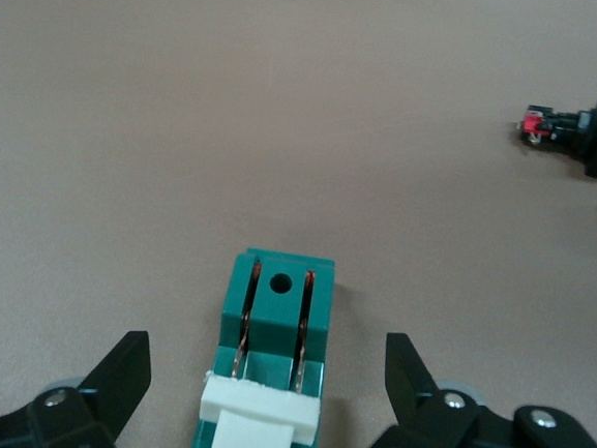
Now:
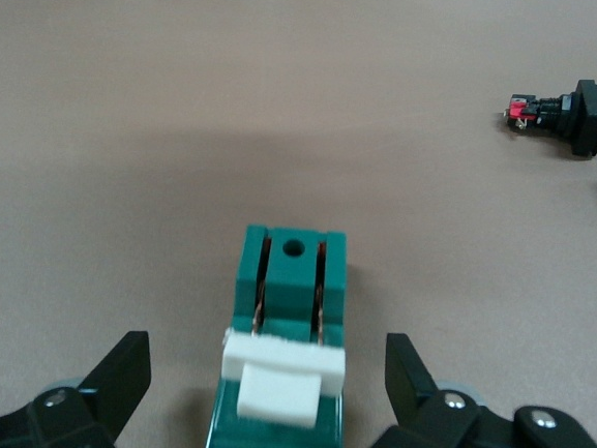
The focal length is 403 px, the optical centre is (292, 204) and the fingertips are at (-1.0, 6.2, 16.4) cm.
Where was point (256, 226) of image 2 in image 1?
[246, 254]
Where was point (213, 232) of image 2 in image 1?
[209, 242]
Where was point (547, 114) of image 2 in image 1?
[563, 130]
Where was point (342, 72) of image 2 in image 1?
[354, 67]
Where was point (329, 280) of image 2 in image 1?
[312, 321]
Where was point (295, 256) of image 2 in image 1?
[281, 292]
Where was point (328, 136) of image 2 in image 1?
[333, 140]
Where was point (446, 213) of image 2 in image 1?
[445, 234]
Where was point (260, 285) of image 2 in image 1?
[246, 317]
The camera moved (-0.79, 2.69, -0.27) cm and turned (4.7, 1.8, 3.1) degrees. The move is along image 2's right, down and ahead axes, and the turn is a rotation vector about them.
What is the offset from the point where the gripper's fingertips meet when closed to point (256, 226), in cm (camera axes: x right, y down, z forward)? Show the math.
Same point in image 1: (246, 254)
Lens distortion: small
With the camera's turn undone = (246, 254) rotated by (-4.7, -1.8, -3.1) degrees = (236, 291)
Shift in y = 291 − 226 = 65 px
Pixels from centre = 291 − 204 = 87 px
Depth = (focal length × move down − pixels from centre × move ahead) ÷ shift = (403 × 2.69 − 87 × (-0.27)) ÷ 65 = (1084.07 − (-23.49)) ÷ 65 = 1107.56 ÷ 65 = 17.0 cm
Right of the camera = (x − centre x) × depth ÷ focal length = (256 − 292) × 17.0 ÷ 403 = -1.5 cm
Down from the camera = (y − centre y) × depth ÷ focal length = (226 − 204) × 17.0 ÷ 403 = 0.9 cm
From the fingertips = (right, down, depth) − fingertips = (-1.5, 0.9, 17.0) − (-1.0, 6.2, 16.4) = (-0.5, -5.3, 0.6) cm
Between the fingers? no
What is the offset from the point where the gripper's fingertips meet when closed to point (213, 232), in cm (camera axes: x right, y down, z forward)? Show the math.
Same point in image 1: (209, 242)
Lens distortion: small
With the camera's turn undone = (209, 242) rotated by (-4.7, -1.8, -3.1) degrees = (198, 281)
Shift in y = 281 − 232 = 49 px
Pixels from centre = 281 − 204 = 77 px
Depth = (focal length × move down − pixels from centre × move ahead) ÷ shift = (403 × 2.69 − 77 × (-0.27)) ÷ 49 = (1084.07 − (-20.79)) ÷ 49 = 1104.86 ÷ 49 = 22.5 cm
Right of the camera = (x − centre x) × depth ÷ focal length = (213 − 292) × 22.5 ÷ 403 = -4.4 cm
Down from the camera = (y − centre y) × depth ÷ focal length = (232 − 204) × 22.5 ÷ 403 = 1.6 cm
From the fingertips = (right, down, depth) − fingertips = (-4.4, 1.6, 22.5) − (-1.0, 6.2, 16.4) = (-3.4, -4.6, 6.1) cm
Between the fingers? no
